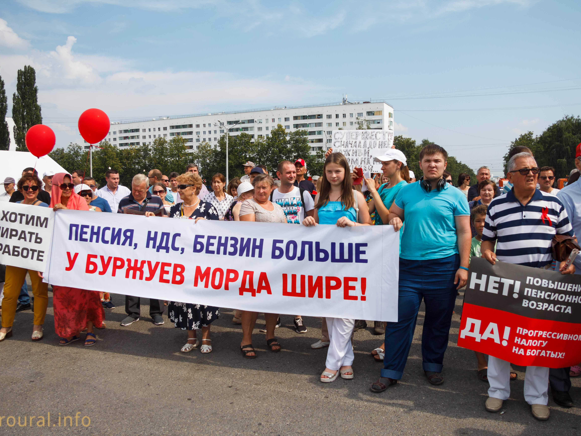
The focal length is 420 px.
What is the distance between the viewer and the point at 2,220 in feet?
17.9

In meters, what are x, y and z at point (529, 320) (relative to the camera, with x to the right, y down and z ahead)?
(1.85, 0.79, 3.22)

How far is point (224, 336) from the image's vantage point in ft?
17.1

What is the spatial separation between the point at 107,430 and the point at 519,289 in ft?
10.6

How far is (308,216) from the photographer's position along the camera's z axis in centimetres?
424

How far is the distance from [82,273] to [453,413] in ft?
13.5

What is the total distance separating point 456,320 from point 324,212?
3.10 metres

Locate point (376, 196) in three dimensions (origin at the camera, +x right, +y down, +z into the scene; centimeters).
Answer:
(80, -20, 390)

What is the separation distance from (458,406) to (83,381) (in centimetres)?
327

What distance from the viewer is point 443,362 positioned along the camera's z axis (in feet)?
14.0

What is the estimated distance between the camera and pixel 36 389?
3.77 m

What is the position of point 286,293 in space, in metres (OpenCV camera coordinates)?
(-0.04, 0.74, 4.18)

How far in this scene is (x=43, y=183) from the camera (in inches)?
417

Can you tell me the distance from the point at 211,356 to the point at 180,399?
3.27 ft

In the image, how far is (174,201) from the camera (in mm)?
9232

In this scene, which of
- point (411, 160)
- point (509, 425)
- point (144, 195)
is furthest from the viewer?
point (411, 160)

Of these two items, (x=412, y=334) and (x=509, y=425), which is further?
(x=412, y=334)

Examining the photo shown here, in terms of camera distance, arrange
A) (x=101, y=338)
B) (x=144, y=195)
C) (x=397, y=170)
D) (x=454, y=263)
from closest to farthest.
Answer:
(x=454, y=263)
(x=397, y=170)
(x=101, y=338)
(x=144, y=195)

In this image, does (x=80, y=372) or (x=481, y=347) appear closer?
(x=481, y=347)

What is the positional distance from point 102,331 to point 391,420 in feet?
12.9

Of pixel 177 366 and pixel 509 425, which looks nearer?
pixel 509 425

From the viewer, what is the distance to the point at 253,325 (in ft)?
15.2

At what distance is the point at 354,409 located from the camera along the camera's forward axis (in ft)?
10.7
